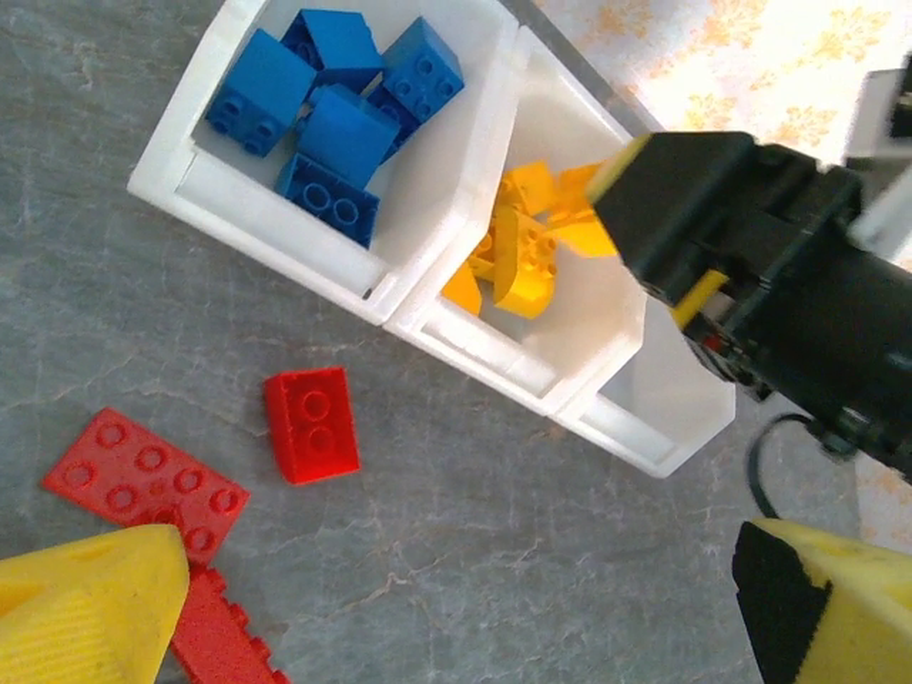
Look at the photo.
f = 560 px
- The arm nudges the red lego at pixel [308, 406] directly toward the yellow lego at pixel [523, 264]. In which image direction does the red lego at pixel [308, 406] move, right or left?
- Right
- A mislabeled point sits on the yellow lego at pixel [523, 264] although it was supposed to mark the red lego at pixel [308, 406]. Is the mistake an offset to the left or right?
- Right
